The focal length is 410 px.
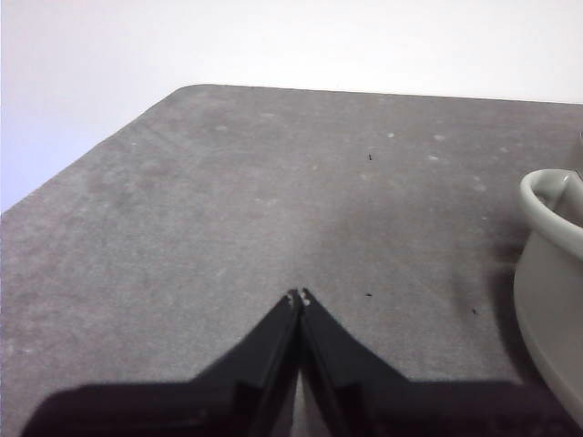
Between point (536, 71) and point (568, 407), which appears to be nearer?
point (568, 407)

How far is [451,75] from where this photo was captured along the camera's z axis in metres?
0.709

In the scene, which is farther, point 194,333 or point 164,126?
point 164,126

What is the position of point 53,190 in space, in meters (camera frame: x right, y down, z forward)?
(-0.250, -0.029, 0.424)

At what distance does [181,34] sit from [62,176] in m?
0.381

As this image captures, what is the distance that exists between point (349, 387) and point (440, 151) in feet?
1.634

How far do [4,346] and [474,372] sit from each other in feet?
0.947

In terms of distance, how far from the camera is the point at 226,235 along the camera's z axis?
362mm

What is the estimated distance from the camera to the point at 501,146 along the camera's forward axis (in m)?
0.535

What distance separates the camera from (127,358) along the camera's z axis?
253 mm

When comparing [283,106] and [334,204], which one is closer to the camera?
[334,204]

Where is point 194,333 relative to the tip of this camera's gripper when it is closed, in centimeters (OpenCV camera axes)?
(-6.7, 4.8, 13.6)

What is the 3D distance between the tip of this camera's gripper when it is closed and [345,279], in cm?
18.8

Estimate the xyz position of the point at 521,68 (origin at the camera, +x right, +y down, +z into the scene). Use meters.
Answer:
(0.372, -0.251, 0.694)

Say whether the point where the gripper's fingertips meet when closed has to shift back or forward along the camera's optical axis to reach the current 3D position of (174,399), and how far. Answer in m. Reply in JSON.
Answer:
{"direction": "back", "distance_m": 0.078}

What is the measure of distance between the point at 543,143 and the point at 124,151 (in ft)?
1.752

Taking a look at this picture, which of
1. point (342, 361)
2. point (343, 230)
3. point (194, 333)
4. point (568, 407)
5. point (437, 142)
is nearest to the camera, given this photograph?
point (342, 361)

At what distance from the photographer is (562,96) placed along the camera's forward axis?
2.338 ft

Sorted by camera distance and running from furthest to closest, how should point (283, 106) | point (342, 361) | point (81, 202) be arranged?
point (283, 106) > point (81, 202) > point (342, 361)

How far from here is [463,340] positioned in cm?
26.7

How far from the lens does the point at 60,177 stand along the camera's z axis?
1.476 feet

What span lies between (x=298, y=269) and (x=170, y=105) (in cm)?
46.8

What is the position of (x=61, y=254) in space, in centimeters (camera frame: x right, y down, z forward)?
(-19.1, 2.9, 33.6)

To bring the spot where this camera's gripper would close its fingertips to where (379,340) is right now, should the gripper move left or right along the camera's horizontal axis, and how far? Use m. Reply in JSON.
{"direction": "right", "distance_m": 0.052}

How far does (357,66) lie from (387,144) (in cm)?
24.1

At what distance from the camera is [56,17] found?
0.713 metres

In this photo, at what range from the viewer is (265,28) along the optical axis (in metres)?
0.696
